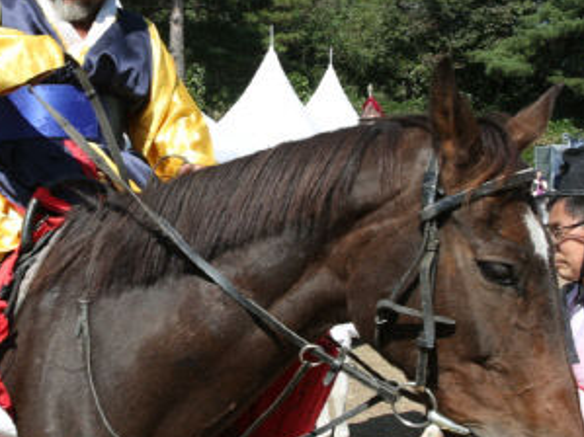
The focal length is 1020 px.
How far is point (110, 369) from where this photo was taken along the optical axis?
2.37m

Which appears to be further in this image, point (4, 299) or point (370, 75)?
point (370, 75)

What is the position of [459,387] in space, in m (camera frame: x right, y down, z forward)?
(0.34, 0.35, 2.10)

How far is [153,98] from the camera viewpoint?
3.16 m

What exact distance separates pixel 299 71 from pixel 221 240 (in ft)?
138

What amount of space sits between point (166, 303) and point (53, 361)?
338 mm

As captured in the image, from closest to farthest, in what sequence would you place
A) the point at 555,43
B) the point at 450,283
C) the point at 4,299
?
the point at 450,283 < the point at 4,299 < the point at 555,43

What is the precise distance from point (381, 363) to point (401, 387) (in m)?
10.8

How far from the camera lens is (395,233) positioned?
2157 mm

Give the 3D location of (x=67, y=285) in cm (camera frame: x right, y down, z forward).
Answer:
(-57, 17, 255)

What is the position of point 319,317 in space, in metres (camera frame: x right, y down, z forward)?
(0.06, 0.22, 2.30)

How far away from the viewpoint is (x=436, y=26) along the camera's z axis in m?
41.6

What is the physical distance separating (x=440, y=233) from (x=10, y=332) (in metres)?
1.16

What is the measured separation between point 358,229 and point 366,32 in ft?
142

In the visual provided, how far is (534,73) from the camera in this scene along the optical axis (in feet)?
127

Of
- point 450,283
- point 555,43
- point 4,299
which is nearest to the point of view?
point 450,283

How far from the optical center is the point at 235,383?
91.5 inches

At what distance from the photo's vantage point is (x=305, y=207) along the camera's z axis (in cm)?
225

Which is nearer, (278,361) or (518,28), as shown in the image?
(278,361)

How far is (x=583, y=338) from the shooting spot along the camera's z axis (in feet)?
10.4

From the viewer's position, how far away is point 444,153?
7.06 ft

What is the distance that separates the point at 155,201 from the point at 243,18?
2987 cm
